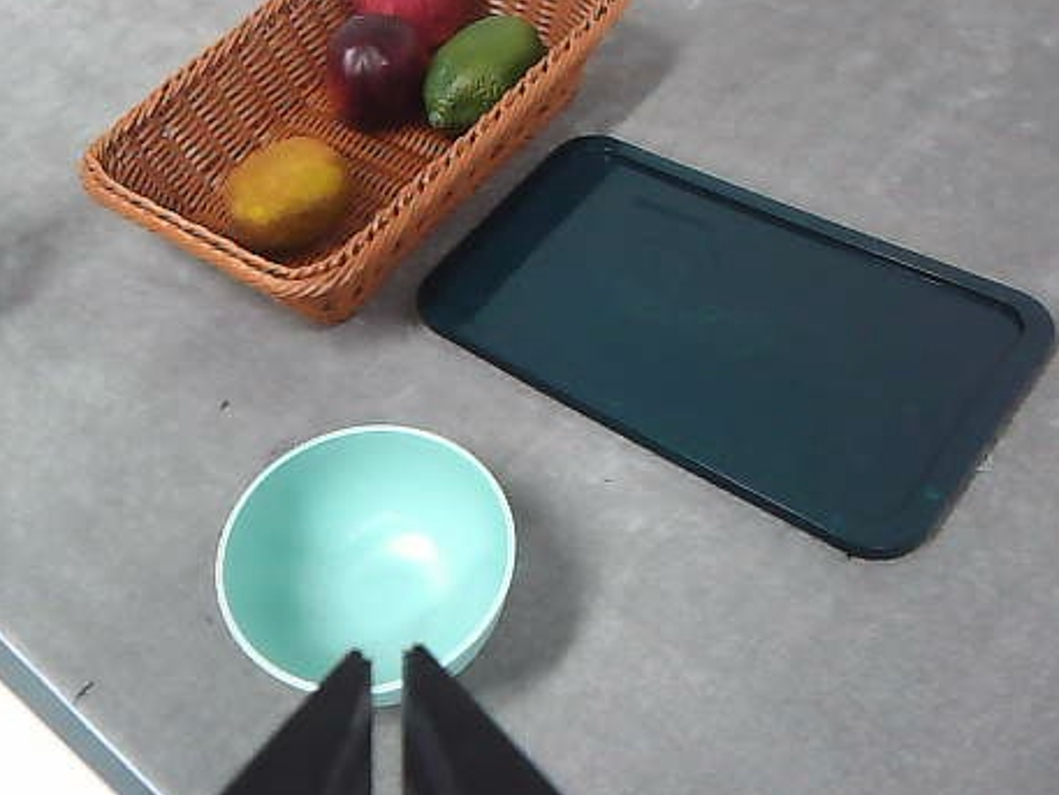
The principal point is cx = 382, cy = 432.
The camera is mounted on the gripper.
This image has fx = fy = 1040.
[request] Where in 3D space is the golden fruit, relative to the camera? Use the camera axes x right, y up, z backward and give the answer in centimetres.
[reply] [-4.9, 12.5, -54.1]
